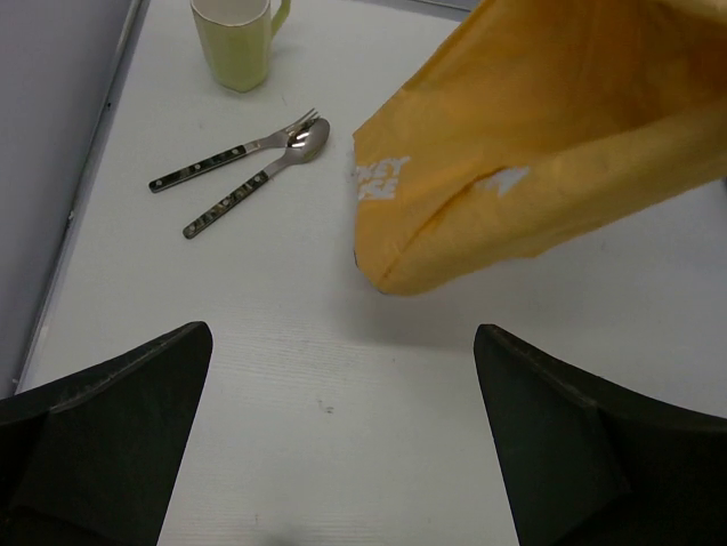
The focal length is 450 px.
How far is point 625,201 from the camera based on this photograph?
246 millimetres

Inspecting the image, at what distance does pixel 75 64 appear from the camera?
498 millimetres

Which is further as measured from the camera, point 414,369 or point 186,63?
point 186,63

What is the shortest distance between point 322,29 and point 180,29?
0.18m

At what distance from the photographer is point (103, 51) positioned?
551 millimetres

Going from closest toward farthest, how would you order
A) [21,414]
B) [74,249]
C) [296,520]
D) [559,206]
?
1. [21,414]
2. [559,206]
3. [296,520]
4. [74,249]

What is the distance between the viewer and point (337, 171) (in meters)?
0.53

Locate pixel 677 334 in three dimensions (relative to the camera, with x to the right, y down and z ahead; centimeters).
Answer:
(37.0, 7.2, 52.1)

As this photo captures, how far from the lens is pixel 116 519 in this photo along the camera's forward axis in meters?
0.09

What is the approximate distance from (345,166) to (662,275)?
0.41 m

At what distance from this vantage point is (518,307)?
505 millimetres

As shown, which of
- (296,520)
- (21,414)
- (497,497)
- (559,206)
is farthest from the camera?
(497,497)

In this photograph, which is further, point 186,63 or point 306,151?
point 186,63

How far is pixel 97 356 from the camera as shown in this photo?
1.419 feet

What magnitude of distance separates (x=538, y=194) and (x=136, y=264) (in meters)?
0.40

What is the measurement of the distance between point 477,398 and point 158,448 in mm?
404

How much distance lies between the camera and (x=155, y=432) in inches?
4.26

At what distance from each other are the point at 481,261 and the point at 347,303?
0.629 feet

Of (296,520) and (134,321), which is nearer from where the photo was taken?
(296,520)

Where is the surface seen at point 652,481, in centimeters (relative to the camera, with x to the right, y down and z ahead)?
(3.9, 2.8, 6.0)

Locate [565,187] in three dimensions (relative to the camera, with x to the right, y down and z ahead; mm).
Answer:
(114, -48, 252)

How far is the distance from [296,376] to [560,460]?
385mm

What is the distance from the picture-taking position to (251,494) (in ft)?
1.34
